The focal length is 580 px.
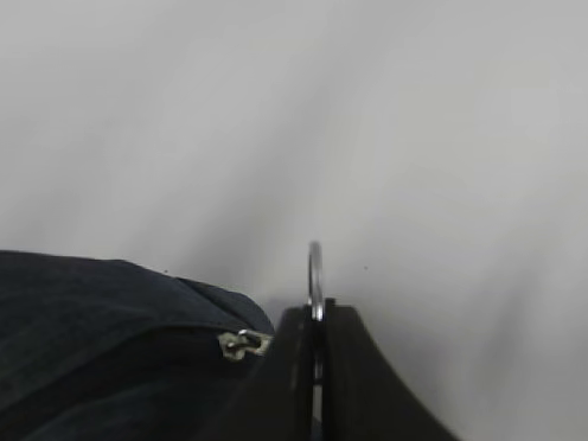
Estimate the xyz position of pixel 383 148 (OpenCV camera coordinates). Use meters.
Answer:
(0.047, -0.038, 0.306)

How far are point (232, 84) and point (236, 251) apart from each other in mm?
125

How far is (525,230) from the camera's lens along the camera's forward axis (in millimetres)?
252

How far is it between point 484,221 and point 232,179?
0.146 m

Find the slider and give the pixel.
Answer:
(245, 343)

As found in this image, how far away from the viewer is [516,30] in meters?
0.306

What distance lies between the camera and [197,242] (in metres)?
0.328

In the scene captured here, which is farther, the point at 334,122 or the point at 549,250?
the point at 334,122

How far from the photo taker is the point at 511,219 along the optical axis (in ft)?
0.844

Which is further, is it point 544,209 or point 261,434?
point 544,209

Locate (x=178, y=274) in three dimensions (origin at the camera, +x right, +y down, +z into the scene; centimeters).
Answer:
(-6.3, 3.0, 32.2)

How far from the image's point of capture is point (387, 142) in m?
0.307

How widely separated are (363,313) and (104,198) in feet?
0.638

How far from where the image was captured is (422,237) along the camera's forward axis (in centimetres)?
27.2

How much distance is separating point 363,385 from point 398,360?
172mm

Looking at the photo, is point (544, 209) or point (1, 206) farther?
point (1, 206)

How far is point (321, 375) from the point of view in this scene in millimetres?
104

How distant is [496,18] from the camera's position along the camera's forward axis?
1.037 feet
